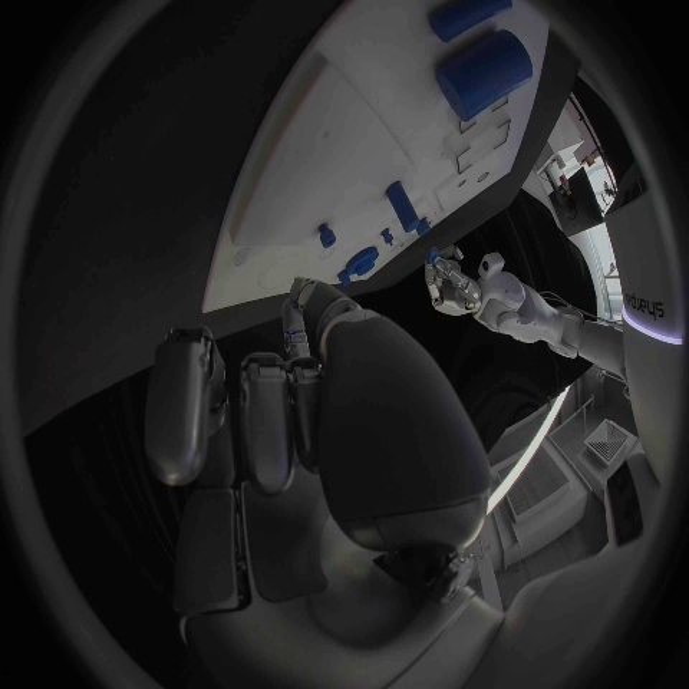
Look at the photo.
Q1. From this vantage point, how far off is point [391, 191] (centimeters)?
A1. 14.9 centimeters

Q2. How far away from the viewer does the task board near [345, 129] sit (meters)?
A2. 0.081 meters

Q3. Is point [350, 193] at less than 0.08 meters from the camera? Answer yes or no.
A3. no

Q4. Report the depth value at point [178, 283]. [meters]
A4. 0.132 meters

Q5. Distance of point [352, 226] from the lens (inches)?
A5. 7.2 inches

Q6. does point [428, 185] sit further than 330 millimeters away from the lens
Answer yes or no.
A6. no

